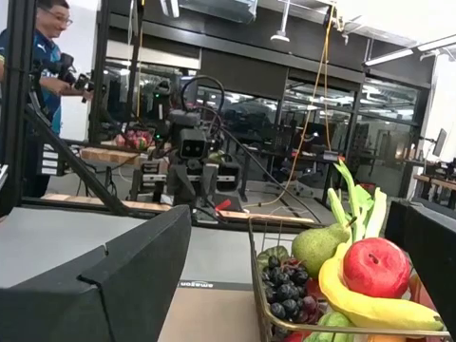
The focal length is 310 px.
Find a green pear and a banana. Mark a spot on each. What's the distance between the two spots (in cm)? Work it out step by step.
Green pear: at (315, 243), depth: about 45.5 cm
Banana: at (374, 313), depth: about 31.5 cm
Difference in the image plane: about 5.7 cm
Depth difference = 45.5 - 31.5 = 14.0 cm
Straight-line distance = sqrt(difference in the image plane^2 + depth difference^2) = sqrt(5.7^2 + 14.0^2) = 15.1 cm
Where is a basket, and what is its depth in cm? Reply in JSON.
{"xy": [258, 223], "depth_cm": 82.7}
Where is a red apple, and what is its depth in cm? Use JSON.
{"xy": [376, 265], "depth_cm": 36.0}
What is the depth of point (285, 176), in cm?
465.8
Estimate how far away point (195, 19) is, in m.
4.019
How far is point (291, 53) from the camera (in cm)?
436.5
